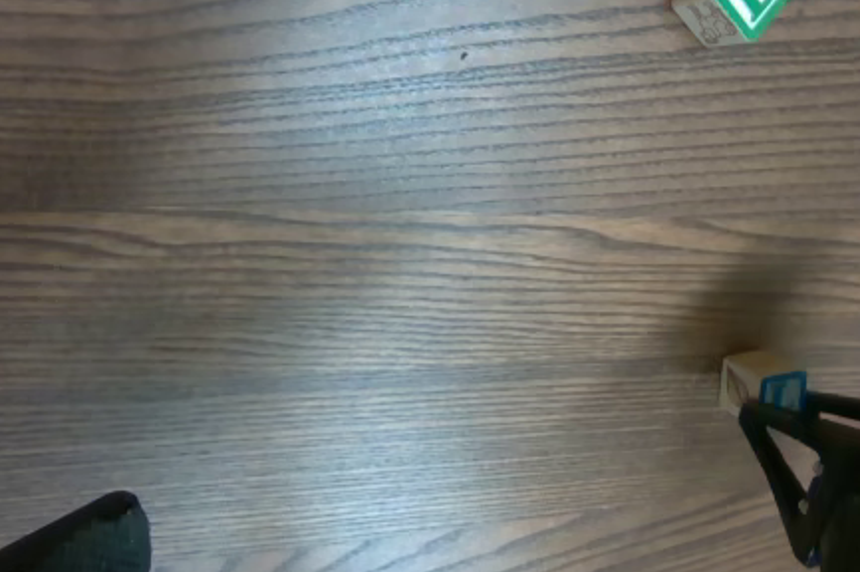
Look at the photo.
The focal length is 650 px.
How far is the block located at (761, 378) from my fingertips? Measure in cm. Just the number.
28.0

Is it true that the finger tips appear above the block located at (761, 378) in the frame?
no

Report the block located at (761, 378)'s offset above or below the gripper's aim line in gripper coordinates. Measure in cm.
10.9 down

